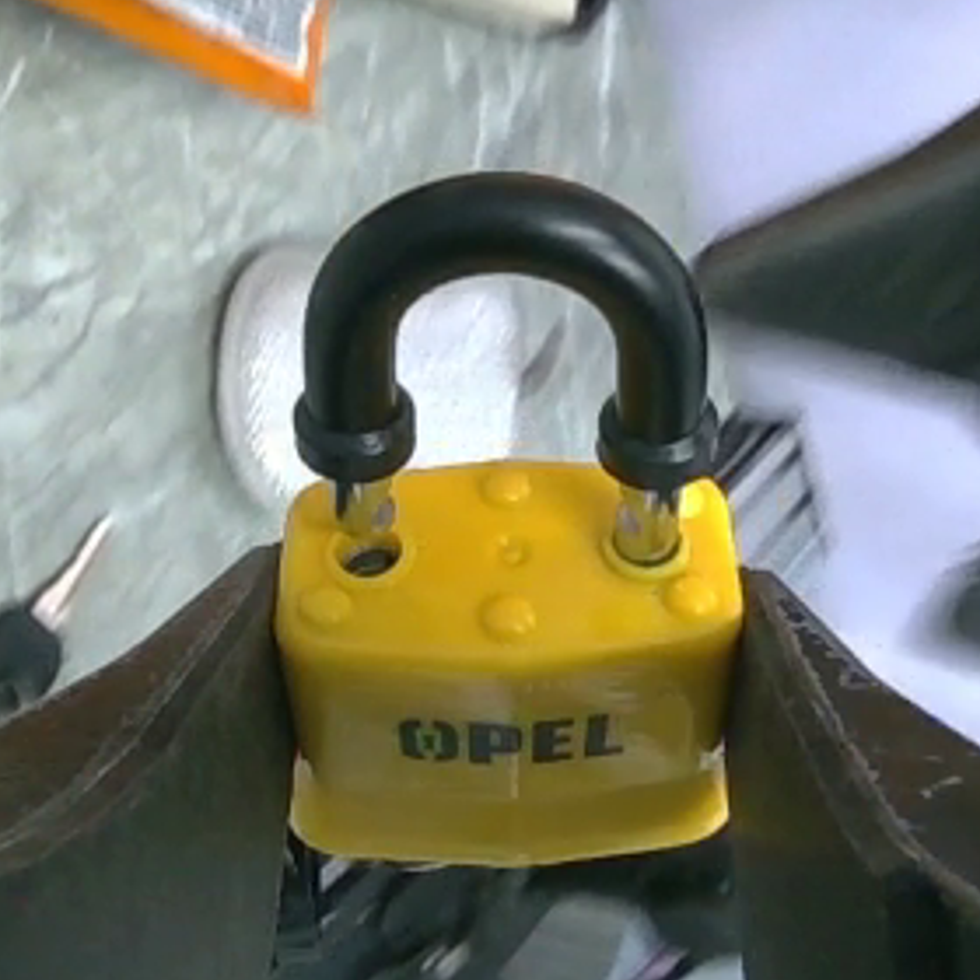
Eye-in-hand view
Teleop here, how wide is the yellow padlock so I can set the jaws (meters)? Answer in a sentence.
In reality, the yellow padlock is 0.042m wide.
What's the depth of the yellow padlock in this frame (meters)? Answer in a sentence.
The yellow padlock is at a depth of 0.124m.
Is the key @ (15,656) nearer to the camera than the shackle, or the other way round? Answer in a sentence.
Checking the shackle against the key @ (15,656), the one with less depth is the shackle.
